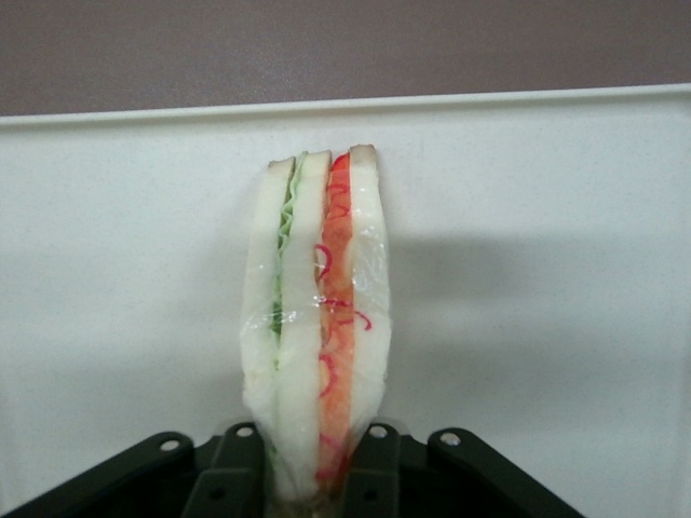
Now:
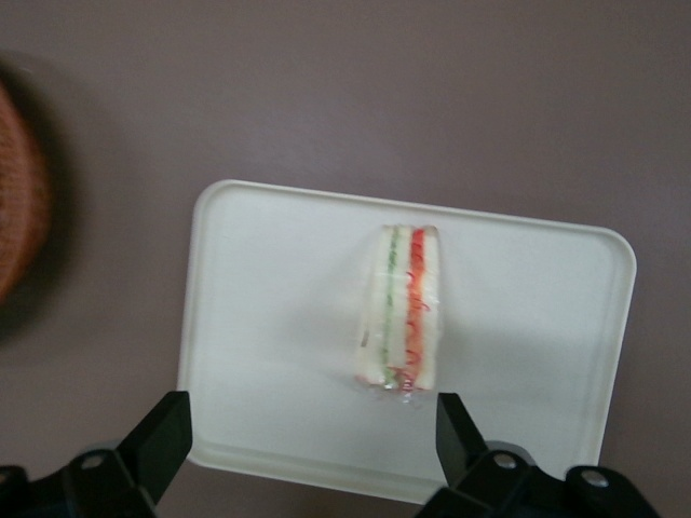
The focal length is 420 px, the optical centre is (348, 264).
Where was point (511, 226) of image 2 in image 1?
[513, 114]
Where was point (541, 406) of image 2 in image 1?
[607, 424]
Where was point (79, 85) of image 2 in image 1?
out of view
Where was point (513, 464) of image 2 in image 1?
on the gripper
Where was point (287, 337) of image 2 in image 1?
[147, 393]
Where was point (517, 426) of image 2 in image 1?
[571, 463]
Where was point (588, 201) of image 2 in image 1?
[656, 36]
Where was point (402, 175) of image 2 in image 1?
[287, 51]
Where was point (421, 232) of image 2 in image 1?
[345, 157]
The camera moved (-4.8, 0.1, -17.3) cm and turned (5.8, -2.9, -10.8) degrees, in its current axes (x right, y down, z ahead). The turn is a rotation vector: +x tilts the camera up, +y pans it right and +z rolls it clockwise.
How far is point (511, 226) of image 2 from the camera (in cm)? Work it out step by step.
Same point in image 1: (513, 114)
Lens distortion: small
Without the rotation = (513, 114) rotated by (-5.8, 2.9, 10.8) degrees = (555, 192)
Parallax in x = 555 - 511 = 44 px
Pixels from centre = 555 - 348 = 207 px
Depth = (focal length * move right - pixels from centre * move ahead) / parallax = (420 * (-4.8) - 207 * (-17.3)) / 44 = (-2016 - (-3581.1)) / 44 = 1565.1 / 44 = 35.6 cm
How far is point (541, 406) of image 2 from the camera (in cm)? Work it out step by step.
Same point in image 1: (607, 424)
Lens distortion: small
Without the rotation = (607, 424) rotated by (-5.8, 2.9, 10.8) degrees = (610, 534)
Parallax in y = 534 - 406 = 128 px
Pixels from centre = 534 - 264 = 270 px
Depth = (focal length * move down - pixels from centre * move ahead) / parallax = (420 * 0.1 - 270 * (-17.3)) / 128 = (42 - (-4671)) / 128 = 4713 / 128 = 36.8 cm
